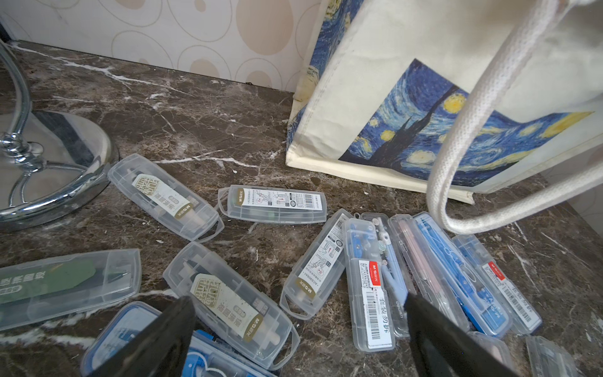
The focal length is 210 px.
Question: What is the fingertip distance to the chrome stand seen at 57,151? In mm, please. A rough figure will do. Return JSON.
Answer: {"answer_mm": 310}

